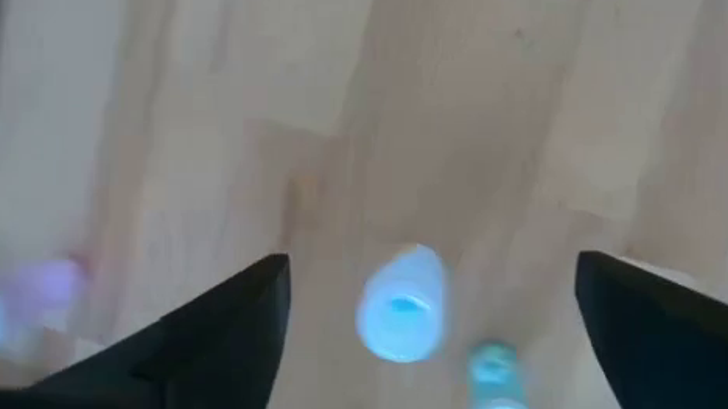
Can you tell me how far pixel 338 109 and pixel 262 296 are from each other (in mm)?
169

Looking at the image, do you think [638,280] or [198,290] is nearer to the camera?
[638,280]

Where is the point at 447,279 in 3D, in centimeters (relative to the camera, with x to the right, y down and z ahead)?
(4.1, 3.6, 24.6)

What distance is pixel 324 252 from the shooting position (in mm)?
256

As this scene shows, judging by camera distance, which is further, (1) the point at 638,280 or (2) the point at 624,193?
(2) the point at 624,193

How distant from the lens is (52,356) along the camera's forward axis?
0.30m

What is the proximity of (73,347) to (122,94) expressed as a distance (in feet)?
0.48

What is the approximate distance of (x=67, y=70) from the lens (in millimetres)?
265

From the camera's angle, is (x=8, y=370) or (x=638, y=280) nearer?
(x=638, y=280)

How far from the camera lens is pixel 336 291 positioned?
0.26 metres

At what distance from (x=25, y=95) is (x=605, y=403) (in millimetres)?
337

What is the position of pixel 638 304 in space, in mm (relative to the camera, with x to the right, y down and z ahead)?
(46, 17, 82)

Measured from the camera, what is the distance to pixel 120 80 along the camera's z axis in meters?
0.26

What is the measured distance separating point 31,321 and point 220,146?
0.15 meters

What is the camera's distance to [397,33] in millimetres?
231

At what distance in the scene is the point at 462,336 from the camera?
250mm

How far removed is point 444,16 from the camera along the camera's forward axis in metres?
0.23

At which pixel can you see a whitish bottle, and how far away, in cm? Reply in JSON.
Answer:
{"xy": [403, 305], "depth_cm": 18.7}
